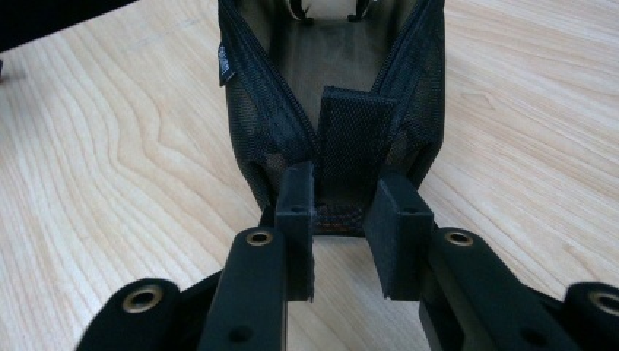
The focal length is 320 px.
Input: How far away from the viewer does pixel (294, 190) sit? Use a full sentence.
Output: Pixel (294, 190) sits 8.1 cm from the camera.
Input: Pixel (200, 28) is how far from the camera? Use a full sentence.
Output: Looking through the camera, pixel (200, 28) is about 27.2 cm away.
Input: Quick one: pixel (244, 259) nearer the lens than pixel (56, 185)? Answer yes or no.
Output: Yes
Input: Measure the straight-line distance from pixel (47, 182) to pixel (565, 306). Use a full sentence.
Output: A string stretched from pixel (47, 182) to pixel (565, 306) would measure 23.5 cm.
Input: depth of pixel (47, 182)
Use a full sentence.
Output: In camera coordinates, pixel (47, 182) has a depth of 18.2 cm.
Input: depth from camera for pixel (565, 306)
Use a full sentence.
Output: The estimated depth of pixel (565, 306) from the camera is 5.9 cm.
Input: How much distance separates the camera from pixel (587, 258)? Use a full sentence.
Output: The range from the camera to pixel (587, 258) is 13.4 cm.
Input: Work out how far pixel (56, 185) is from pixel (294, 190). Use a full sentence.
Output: Measured in 3D, the distance from pixel (56, 185) to pixel (294, 190) is 17.2 cm.
